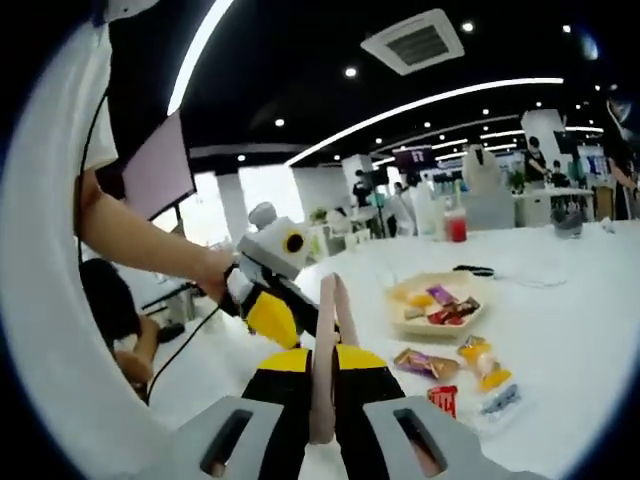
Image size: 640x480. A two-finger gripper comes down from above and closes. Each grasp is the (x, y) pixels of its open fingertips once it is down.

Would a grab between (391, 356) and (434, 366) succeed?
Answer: No

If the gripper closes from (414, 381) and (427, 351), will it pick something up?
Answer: Yes

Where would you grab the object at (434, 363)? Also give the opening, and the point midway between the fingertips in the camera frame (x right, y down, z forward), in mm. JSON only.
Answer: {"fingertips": [[416, 378], [432, 354]], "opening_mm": 49, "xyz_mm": [131, 154, 221]}

